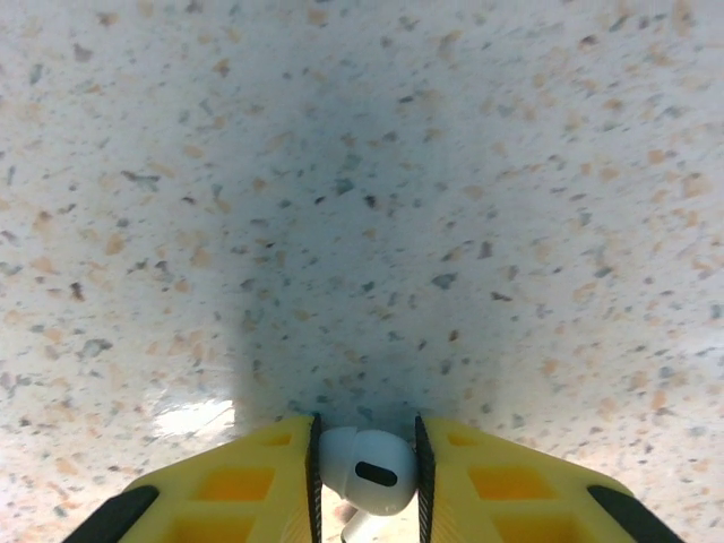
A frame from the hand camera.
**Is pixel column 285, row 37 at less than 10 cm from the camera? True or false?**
True.

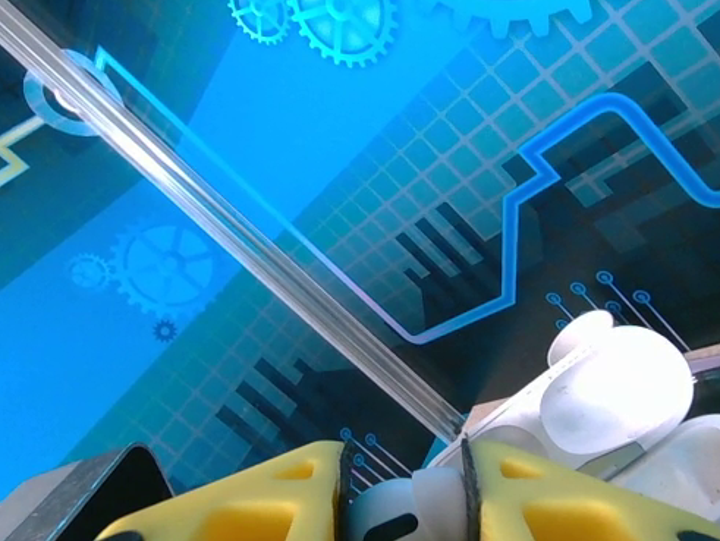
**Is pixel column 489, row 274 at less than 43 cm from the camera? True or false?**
False.

